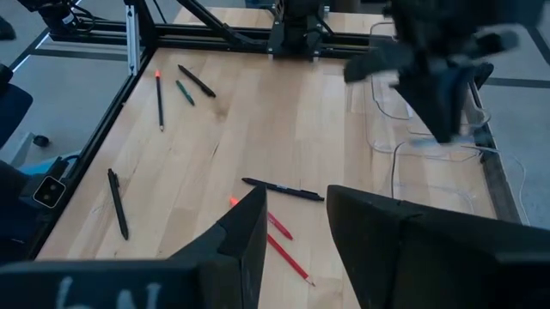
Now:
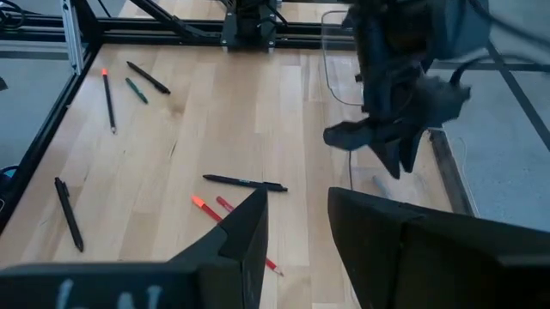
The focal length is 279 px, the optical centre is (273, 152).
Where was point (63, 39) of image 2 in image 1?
[124, 43]
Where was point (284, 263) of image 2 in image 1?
[317, 273]
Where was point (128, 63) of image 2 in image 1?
[179, 66]
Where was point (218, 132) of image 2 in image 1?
[259, 137]
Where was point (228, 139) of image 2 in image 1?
[268, 144]
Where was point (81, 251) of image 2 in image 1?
[126, 239]
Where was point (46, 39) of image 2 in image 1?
[111, 43]
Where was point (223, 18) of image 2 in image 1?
[270, 26]
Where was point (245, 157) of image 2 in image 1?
[284, 163]
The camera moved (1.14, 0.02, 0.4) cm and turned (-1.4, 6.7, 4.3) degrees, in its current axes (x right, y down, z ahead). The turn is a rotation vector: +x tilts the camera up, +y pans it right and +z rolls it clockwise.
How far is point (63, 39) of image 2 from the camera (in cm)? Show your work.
Match in image 1: (124, 43)
Lens distortion: small
With the camera's turn undone = (124, 43) rotated by (1.4, -6.7, -4.3) degrees = (68, 40)
Parallax in x = 68 - 63 = 5 px, too small to triangulate
Depth by eye: about 64.7 cm
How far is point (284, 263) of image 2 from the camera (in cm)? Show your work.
Match in image 1: (317, 273)
Lens distortion: small
With the camera's turn undone = (317, 273) rotated by (1.4, -6.7, -4.3) degrees = (292, 261)
Parallax in x = 292 - 284 = 8 px, too small to triangulate
Depth by eye: about 41.1 cm
